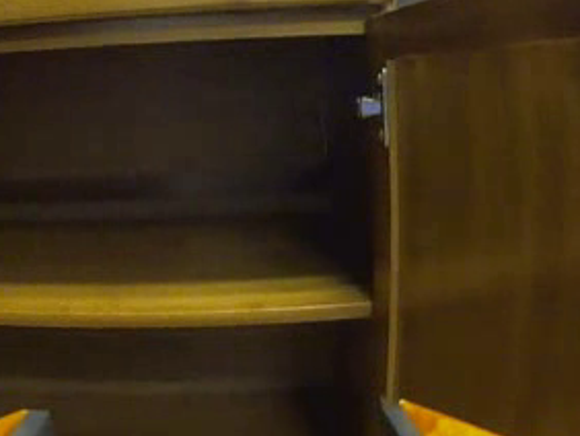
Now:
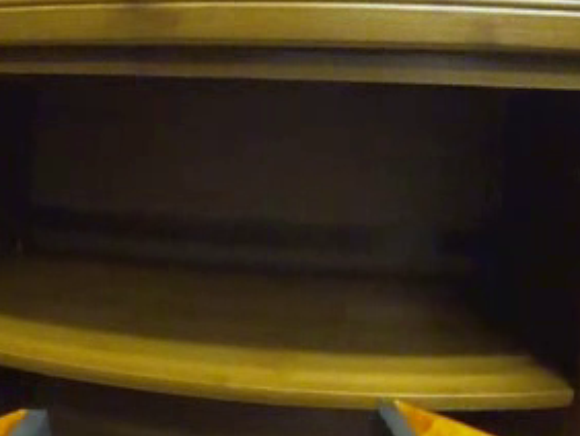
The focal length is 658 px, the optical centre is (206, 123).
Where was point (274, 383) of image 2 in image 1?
[108, 307]
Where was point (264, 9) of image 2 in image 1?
out of view
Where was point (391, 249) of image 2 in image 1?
[238, 195]
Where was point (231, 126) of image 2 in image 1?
[78, 95]
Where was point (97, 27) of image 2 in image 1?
out of view
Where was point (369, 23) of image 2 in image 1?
out of view
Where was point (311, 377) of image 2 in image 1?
[141, 300]
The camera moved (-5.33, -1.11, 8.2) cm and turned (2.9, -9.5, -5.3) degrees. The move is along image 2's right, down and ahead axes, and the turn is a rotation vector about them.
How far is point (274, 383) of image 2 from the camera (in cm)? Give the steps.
Same point in image 1: (108, 307)
Lens distortion: too large to triangulate
Depth by eye ≈ 39.0 cm
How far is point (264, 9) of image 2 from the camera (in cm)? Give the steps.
Same point in image 1: out of view, so can't triangulate
Depth by eye ≈ 36.3 cm
